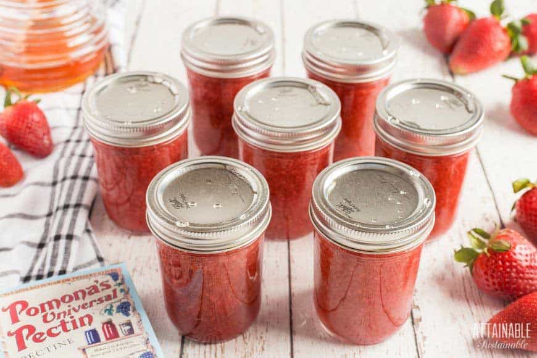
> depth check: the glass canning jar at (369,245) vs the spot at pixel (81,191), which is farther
The spot at pixel (81,191), it's more distant.
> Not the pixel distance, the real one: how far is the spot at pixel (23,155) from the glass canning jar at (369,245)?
About 0.321 m, straight-line.
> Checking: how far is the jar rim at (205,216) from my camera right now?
The camera is 0.631 m from the jar rim at (205,216).
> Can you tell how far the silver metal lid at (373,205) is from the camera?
It's roughly 0.638 m from the lens.
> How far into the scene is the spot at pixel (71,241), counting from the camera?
Close to 0.728 m.
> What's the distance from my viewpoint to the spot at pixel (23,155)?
Maybe 0.814 m.
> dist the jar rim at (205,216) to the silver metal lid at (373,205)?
My estimate is 0.100 m.
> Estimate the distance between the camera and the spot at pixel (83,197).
About 0.767 m.
